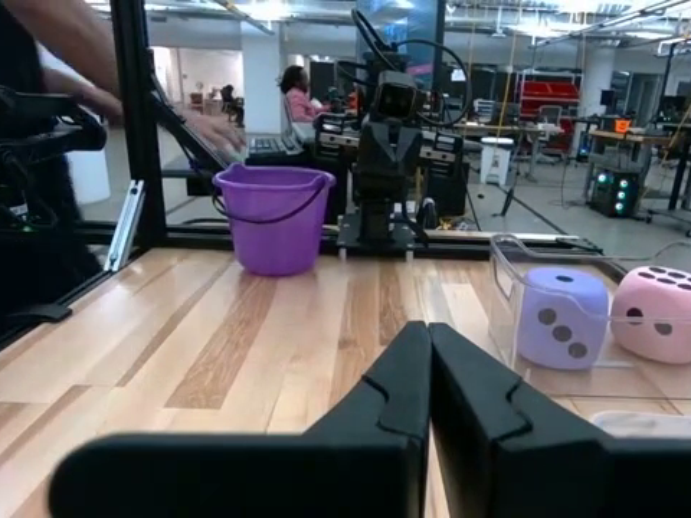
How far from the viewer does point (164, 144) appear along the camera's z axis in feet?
2.804

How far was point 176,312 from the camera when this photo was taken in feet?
1.840

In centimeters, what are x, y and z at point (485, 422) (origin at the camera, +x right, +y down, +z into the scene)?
(1.9, 2.2, 6.2)

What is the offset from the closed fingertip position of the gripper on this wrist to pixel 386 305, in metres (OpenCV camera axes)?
(0.032, 0.039, 0.479)

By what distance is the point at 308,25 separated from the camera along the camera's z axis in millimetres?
4980

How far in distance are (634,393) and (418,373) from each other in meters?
0.428

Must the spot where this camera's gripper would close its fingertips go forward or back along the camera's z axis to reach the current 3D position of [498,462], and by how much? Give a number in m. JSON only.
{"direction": "back", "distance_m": 0.051}

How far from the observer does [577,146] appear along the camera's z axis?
16.915 feet

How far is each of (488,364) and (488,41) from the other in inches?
215.35

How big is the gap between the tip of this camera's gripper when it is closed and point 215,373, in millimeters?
373

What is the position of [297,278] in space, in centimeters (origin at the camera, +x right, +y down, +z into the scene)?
(-6.6, 2.8, 67.3)

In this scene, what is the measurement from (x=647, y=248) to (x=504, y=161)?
188.2cm

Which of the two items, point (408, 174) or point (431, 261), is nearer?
point (408, 174)

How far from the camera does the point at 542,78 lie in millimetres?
4925

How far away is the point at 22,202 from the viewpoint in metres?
0.806

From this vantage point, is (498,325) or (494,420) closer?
(494,420)

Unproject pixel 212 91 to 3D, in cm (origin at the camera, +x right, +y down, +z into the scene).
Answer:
(-139.6, -177.4, 510.2)

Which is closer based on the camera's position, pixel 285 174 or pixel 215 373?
pixel 215 373

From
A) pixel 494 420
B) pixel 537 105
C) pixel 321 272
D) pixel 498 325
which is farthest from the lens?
pixel 537 105

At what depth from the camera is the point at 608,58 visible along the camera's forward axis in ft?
15.833

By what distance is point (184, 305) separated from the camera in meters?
0.578

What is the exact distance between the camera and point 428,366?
8.0 centimetres

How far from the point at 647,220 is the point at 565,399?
5092 millimetres

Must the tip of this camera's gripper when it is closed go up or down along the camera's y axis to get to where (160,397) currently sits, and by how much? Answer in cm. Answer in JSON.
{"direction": "down", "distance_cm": 9.8}

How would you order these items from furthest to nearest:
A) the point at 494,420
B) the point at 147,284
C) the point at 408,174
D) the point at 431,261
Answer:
the point at 431,261, the point at 147,284, the point at 408,174, the point at 494,420

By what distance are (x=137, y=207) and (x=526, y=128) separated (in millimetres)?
5018

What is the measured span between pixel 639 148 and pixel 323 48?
11.830ft
